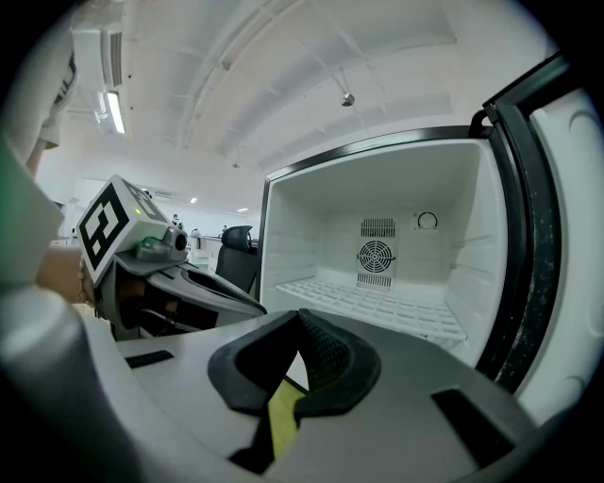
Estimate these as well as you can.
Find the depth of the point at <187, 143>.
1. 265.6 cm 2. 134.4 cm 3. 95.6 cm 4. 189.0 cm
1

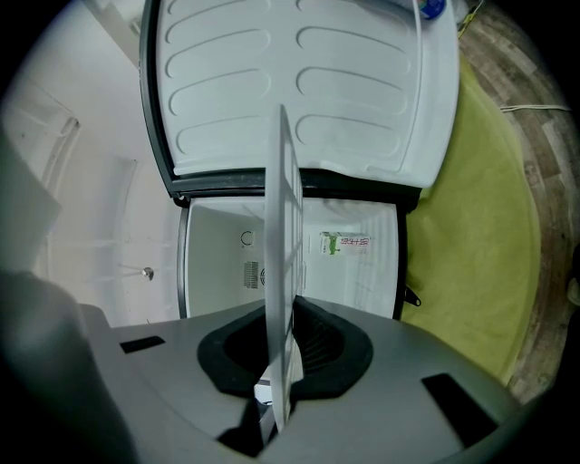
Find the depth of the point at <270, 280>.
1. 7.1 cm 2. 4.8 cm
1

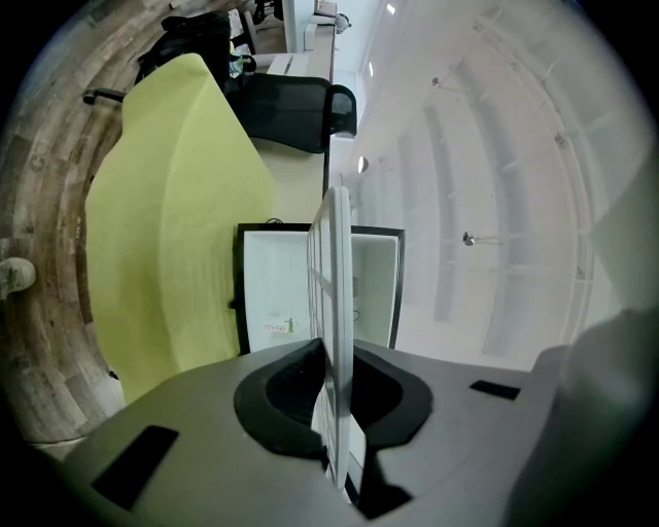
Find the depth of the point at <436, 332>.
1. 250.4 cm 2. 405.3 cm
1

